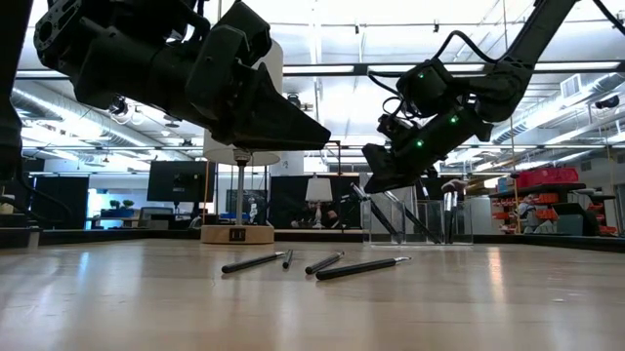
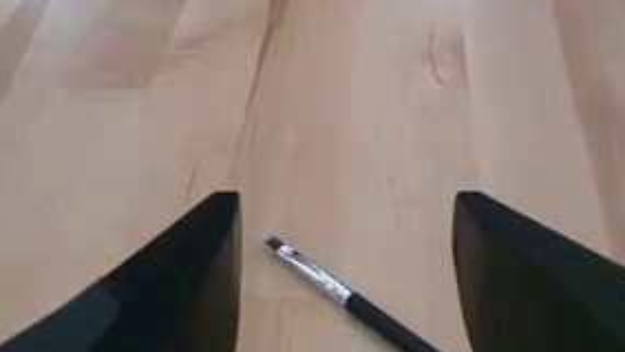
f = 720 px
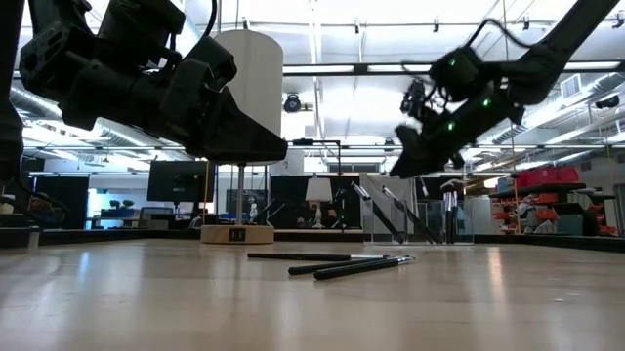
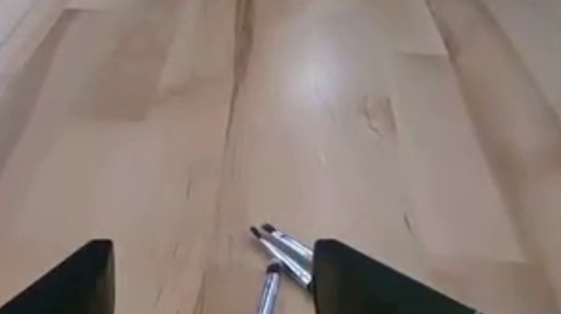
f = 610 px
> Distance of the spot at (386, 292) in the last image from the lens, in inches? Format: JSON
{"result_in": 3.4}
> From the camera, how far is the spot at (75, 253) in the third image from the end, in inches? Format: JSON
{"result_in": 10.0}
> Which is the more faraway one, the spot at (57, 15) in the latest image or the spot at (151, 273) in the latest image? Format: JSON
{"result": "spot at (57, 15) in the latest image"}
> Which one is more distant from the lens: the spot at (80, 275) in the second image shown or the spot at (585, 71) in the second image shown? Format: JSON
{"result": "spot at (585, 71) in the second image shown"}
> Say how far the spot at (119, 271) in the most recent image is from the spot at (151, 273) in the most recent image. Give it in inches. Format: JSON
{"result_in": 0.5}
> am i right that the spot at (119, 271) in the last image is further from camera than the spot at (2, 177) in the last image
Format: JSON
{"result": false}
